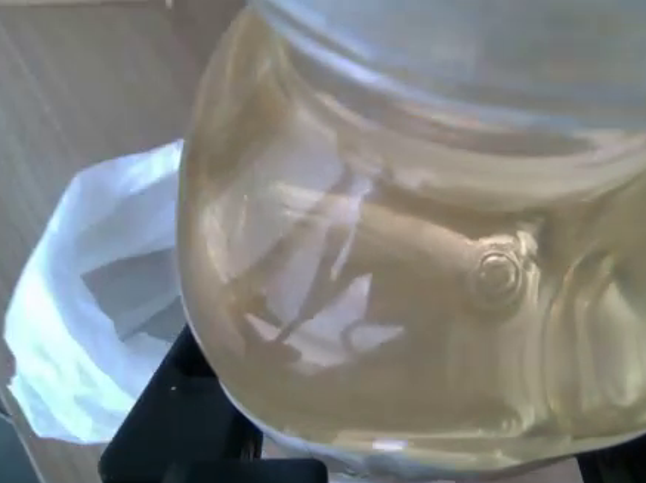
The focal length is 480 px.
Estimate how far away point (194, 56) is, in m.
0.603
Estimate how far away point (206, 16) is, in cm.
65.9
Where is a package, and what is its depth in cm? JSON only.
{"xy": [96, 321], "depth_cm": 31.9}
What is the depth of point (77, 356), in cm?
30.2
